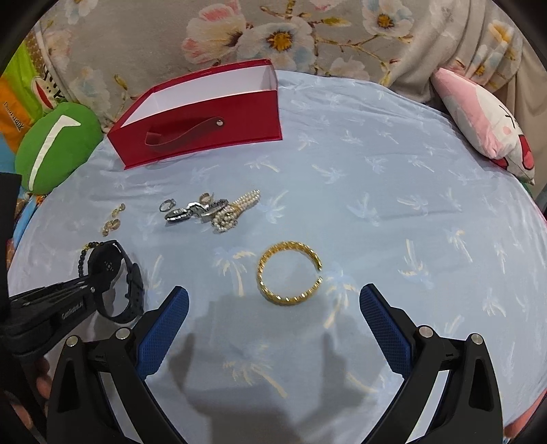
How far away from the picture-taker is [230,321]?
161 mm

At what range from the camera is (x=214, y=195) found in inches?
10.23

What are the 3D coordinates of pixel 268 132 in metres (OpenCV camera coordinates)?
(-0.010, -0.163, 0.328)

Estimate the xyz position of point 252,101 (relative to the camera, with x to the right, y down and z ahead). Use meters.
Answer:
(-0.034, -0.192, 0.276)

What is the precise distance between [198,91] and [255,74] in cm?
15.4

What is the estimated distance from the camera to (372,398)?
109mm

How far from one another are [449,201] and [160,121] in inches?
18.44

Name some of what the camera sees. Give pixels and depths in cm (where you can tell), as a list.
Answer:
- gold cuff bangle (289, 273)
- blue palm-print cloth (392, 204): 23.2 cm
- pink plush pillow (485, 123)

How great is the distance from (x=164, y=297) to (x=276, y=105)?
29.7 cm

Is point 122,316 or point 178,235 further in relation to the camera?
point 178,235

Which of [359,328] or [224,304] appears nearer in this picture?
[359,328]

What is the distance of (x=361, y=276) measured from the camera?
17.8 centimetres

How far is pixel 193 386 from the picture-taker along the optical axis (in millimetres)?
125

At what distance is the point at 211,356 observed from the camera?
0.142 meters

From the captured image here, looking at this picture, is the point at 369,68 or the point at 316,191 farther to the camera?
the point at 369,68

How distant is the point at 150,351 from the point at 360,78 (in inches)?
28.85

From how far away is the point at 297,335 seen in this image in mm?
151

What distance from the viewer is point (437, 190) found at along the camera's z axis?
247 millimetres
